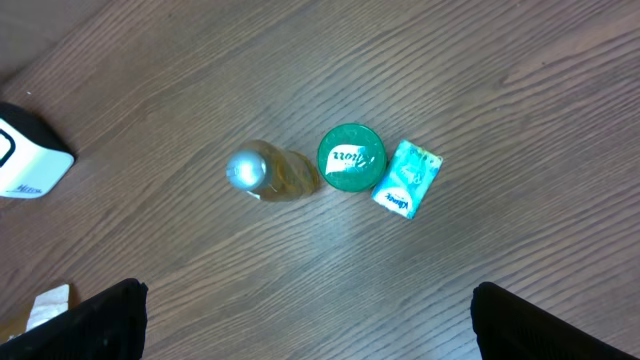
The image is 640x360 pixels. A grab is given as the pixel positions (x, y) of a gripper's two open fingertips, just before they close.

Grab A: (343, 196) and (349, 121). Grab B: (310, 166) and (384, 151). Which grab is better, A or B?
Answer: A

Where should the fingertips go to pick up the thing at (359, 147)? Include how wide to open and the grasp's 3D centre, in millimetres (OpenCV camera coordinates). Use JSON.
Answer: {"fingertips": [[350, 117], [355, 201]], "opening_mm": 84, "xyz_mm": [36, -20, 327]}

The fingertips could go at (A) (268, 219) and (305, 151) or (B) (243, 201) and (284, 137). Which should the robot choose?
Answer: B

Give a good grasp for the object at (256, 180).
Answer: [[236, 193], [291, 150]]

